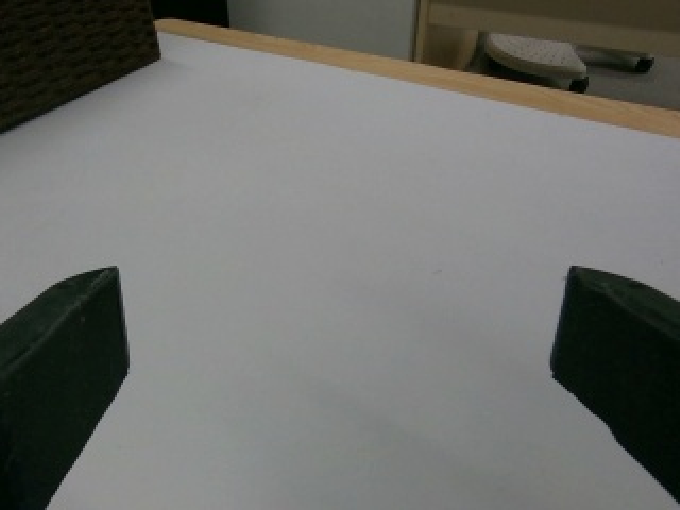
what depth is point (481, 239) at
Approximately 28.6 cm.
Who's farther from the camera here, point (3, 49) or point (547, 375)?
The farther one is point (3, 49).
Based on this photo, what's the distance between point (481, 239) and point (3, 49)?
Approximately 41.8 cm.
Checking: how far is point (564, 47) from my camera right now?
It's roughly 173.3 cm from the lens.
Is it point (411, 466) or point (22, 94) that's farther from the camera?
That would be point (22, 94).
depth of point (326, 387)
The depth is 21.3 cm.
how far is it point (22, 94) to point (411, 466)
~44.5 cm
